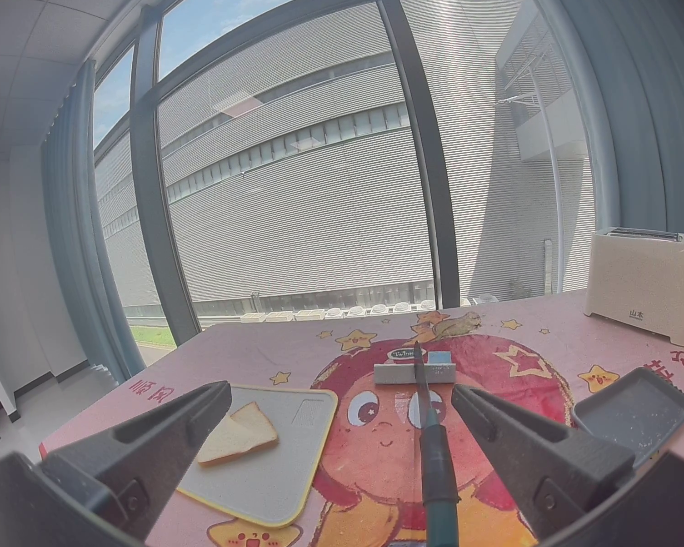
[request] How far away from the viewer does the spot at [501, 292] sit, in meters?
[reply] 0.795 meters
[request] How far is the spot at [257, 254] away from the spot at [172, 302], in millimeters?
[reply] 622 millimeters
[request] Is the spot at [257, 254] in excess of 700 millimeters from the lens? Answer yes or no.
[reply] yes
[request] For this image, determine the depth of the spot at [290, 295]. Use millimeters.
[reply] 1121 millimeters
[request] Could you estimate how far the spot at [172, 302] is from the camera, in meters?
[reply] 1.179 meters
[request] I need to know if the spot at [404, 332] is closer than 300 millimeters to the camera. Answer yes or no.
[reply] no
